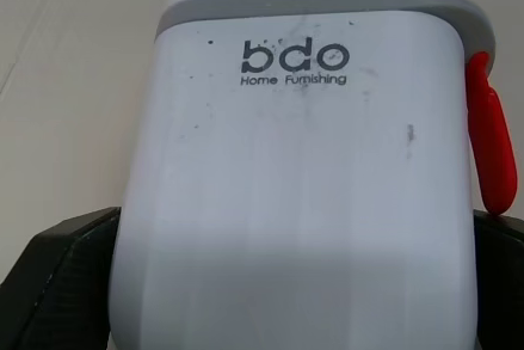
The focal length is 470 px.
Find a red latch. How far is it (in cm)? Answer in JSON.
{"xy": [493, 143], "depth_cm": 9.0}
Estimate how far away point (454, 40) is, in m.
0.09
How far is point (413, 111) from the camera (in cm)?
7.6
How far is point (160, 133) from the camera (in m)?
0.08
